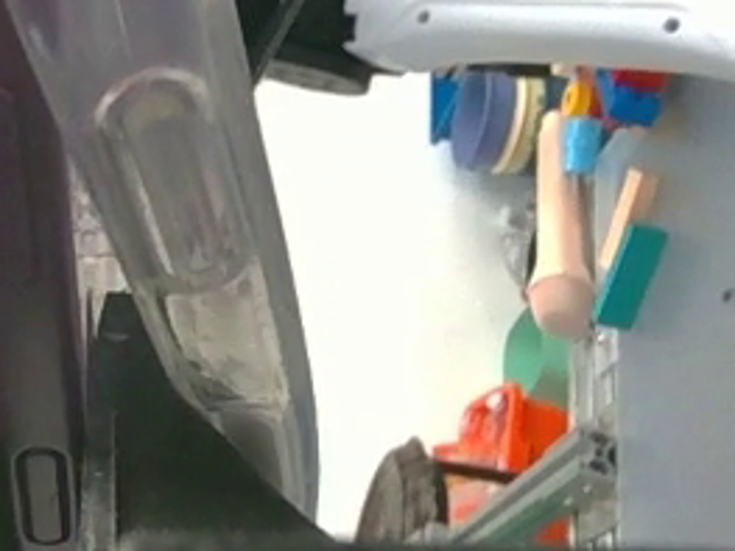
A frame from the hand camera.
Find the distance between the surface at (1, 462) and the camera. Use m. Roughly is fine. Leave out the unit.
0.1

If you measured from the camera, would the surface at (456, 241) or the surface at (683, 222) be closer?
surface at (683, 222)

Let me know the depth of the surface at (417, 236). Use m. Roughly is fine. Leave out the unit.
3.0

